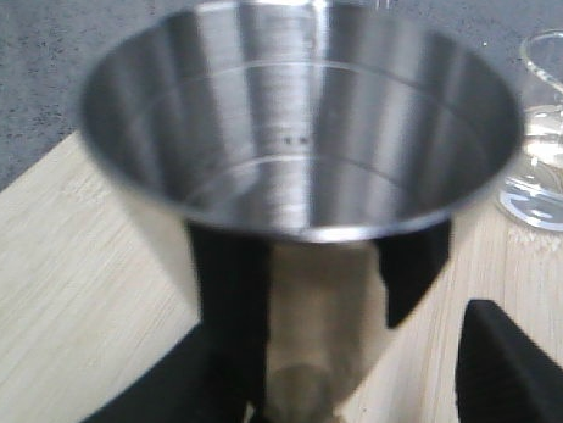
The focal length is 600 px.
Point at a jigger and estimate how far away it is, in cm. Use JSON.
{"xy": [301, 149], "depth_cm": 9.3}
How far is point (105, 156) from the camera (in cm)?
6.1
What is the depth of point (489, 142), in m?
0.07
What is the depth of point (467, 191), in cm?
7.7
